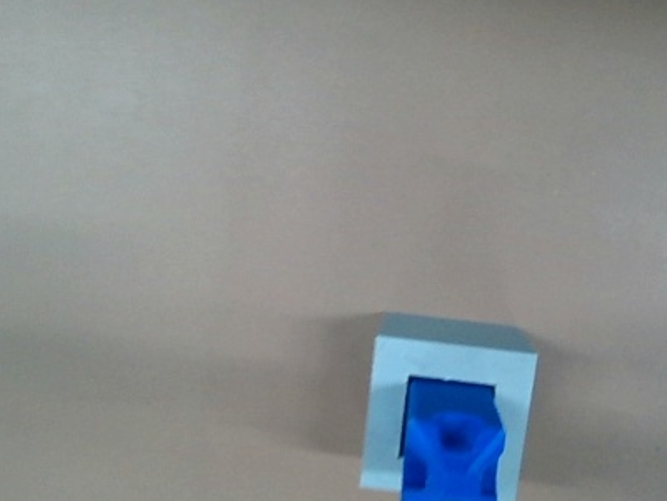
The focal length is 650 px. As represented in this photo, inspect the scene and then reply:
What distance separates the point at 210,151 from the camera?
0.44 m

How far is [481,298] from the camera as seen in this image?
16.72 inches

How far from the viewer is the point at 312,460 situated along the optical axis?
44.7 centimetres

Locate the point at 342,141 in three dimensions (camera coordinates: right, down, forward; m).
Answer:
(0.007, -0.071, 0.429)

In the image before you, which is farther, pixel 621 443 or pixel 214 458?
pixel 214 458

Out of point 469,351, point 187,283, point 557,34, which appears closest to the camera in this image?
point 469,351

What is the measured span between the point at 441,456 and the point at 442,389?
0.191 ft

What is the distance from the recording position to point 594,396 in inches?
16.50

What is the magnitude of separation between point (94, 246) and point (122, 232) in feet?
0.07

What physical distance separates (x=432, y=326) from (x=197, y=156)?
19.2cm

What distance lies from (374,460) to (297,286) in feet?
0.43

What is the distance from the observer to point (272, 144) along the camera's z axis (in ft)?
1.43

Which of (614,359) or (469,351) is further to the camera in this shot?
(614,359)

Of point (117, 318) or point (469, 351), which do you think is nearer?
point (469, 351)

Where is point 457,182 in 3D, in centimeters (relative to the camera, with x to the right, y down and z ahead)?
(8.2, -4.4, 42.1)

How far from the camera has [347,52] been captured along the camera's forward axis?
424 millimetres

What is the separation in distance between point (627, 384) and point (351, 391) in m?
0.19

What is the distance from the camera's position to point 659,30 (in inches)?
15.73

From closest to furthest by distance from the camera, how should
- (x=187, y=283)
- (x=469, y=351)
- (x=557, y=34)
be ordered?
1. (x=469, y=351)
2. (x=557, y=34)
3. (x=187, y=283)

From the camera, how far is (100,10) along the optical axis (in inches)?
17.41

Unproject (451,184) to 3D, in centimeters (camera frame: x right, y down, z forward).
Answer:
(7.8, -4.3, 42.2)

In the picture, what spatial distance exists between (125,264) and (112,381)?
0.274 feet

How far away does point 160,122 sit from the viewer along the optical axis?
442 mm
